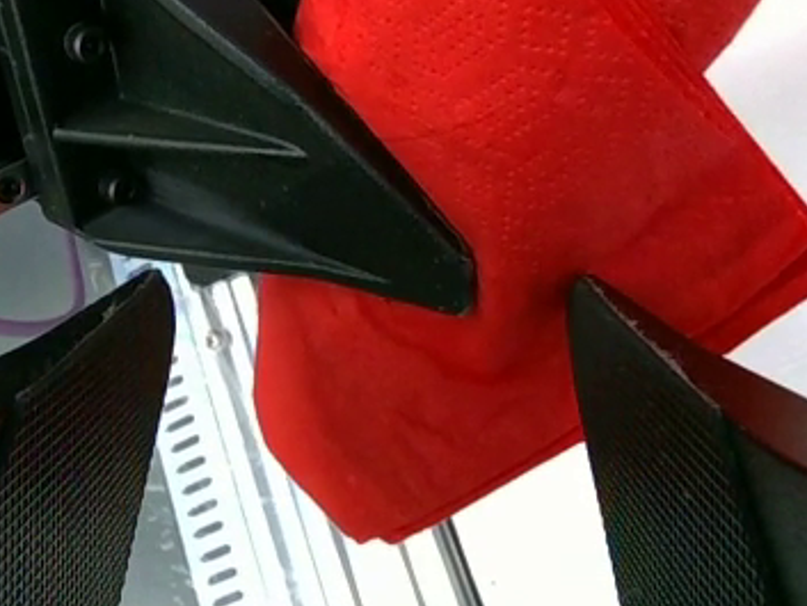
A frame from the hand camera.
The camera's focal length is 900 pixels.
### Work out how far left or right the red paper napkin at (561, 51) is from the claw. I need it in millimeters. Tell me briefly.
26 mm right, approximately.

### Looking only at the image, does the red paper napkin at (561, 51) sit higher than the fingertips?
Yes.

